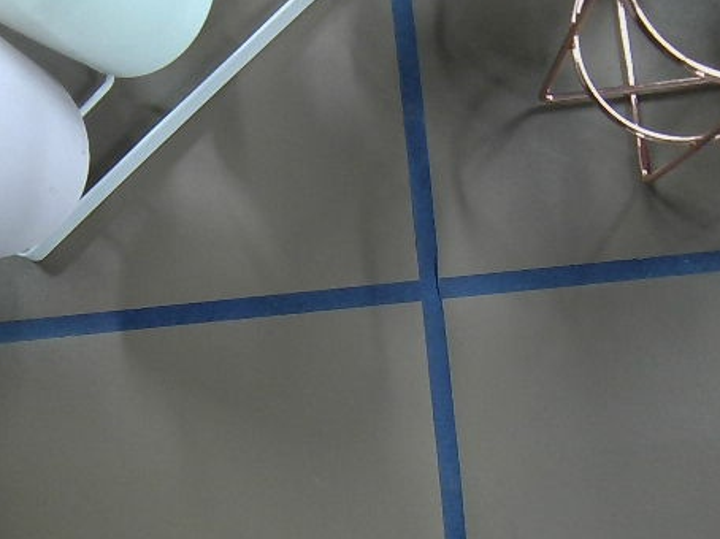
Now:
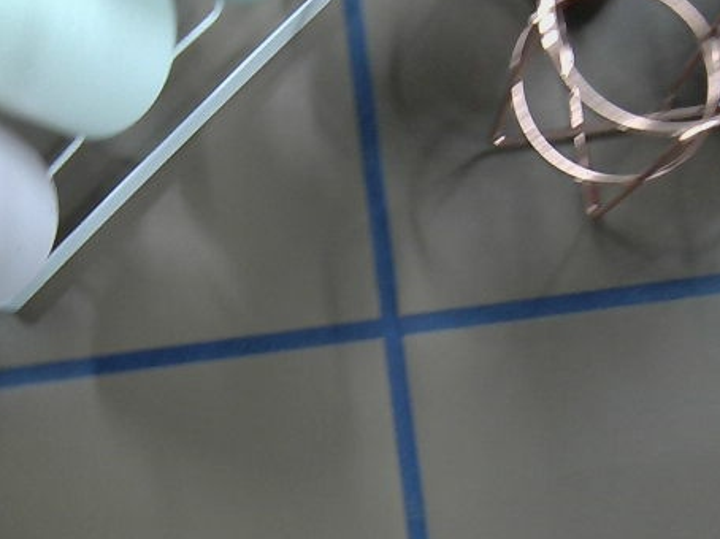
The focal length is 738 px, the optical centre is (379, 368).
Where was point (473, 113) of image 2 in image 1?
[523, 67]
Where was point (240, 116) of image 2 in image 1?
[277, 63]
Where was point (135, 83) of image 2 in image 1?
[175, 17]
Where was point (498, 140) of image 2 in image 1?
[548, 97]
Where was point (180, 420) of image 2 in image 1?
[207, 380]
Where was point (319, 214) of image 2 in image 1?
[357, 170]
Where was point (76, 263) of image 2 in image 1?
[103, 213]
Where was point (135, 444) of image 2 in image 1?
[161, 403]
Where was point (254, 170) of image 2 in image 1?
[291, 121]
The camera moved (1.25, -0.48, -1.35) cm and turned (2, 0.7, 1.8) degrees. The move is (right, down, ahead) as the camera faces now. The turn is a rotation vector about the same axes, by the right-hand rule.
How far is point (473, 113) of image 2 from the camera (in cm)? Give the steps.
Match in image 1: (523, 67)
Lens distortion: small
Corrected for the turn = (523, 67) rotated by (-2, -0.7, -1.8) degrees = (503, 93)
Disparity in x = 503 − 473 = 30 px
Pixels from centre = 503 − 379 = 124 px
Depth = (focal length × move right − pixels from centre × move ahead) / disparity = (738 × 1.25 − 124 × (-1.35)) / 30 = (922.5 − (-167.4)) / 30 = 1089.9 / 30 = 36.3 cm
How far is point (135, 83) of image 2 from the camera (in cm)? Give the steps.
Match in image 1: (175, 17)
Lens distortion: small
Corrected for the turn = (175, 17) rotated by (-2, -0.7, -1.8) degrees = (158, 54)
Disparity in y = 54 − 83 = -29 px
Pixels from centre = 54 − 368 = -314 px
Depth = (focal length × move down − pixels from centre × move ahead) / disparity = (738 × (-0.48) − (-314) × (-1.35)) / (-29) = (-354.24 − 423.9) / (-29) = -778.14 / (-29) = 26.8 cm
